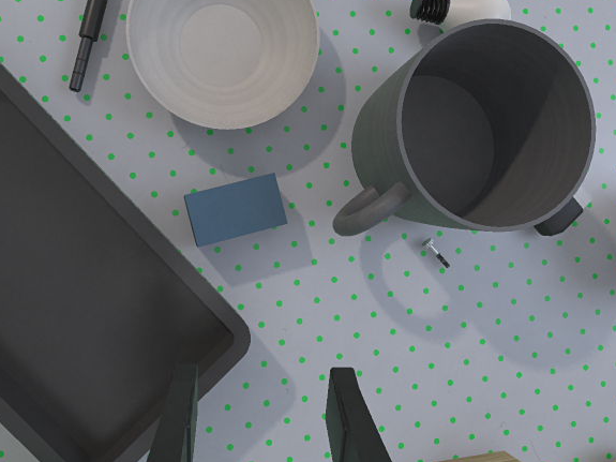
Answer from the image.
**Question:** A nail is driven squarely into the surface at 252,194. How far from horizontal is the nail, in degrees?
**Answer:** 90

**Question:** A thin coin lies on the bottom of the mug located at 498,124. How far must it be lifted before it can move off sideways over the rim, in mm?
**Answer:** 78

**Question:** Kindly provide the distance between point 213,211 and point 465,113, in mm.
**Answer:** 163

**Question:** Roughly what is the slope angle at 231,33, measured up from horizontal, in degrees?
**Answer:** 0

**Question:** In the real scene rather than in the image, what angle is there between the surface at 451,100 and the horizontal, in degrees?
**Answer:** 0

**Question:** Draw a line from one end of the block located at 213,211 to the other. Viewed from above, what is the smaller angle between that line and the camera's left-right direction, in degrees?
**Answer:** 15

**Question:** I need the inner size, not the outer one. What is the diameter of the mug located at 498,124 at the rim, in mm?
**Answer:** 93

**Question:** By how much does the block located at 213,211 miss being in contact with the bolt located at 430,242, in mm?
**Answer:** 85

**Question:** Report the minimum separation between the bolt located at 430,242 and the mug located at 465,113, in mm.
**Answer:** 9

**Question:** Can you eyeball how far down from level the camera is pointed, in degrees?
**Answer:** 77

